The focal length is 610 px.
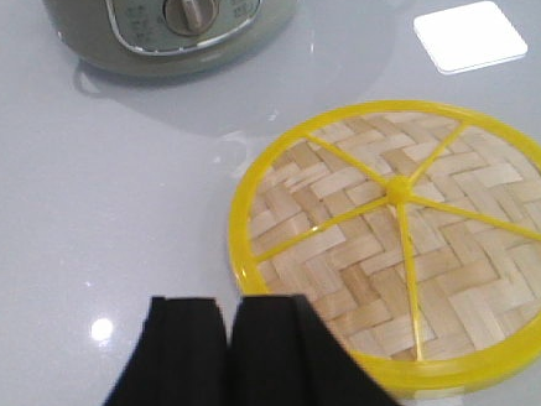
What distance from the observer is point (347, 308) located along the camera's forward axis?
0.358 meters

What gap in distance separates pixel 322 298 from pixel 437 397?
80 mm

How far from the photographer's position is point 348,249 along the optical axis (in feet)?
1.225

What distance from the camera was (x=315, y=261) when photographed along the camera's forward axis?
375 mm

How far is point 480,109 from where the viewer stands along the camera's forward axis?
1.566 ft

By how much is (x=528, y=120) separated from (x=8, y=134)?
1.378 feet

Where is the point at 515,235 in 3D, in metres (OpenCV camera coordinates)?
(0.143, 0.019, 0.375)

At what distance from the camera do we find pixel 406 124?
440 mm

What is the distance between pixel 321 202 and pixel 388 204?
41 millimetres

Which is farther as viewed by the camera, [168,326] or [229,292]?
[229,292]

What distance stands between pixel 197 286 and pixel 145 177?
0.109 m

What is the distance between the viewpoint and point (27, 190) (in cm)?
47.4

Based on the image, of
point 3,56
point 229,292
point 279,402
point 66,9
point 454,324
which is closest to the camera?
point 279,402

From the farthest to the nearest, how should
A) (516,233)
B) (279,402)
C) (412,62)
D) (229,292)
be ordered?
(412,62), (229,292), (516,233), (279,402)

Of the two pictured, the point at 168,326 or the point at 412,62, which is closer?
the point at 168,326

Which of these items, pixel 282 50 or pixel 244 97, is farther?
pixel 282 50

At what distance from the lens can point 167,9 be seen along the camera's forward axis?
446mm

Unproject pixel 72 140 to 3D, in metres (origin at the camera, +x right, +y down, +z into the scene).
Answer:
(-0.167, -0.053, 0.504)

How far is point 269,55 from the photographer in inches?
21.38

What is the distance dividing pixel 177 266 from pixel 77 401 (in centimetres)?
10.5

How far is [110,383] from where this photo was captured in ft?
1.219

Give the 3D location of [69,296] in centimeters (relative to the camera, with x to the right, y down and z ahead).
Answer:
(-13.7, 6.4, 41.1)
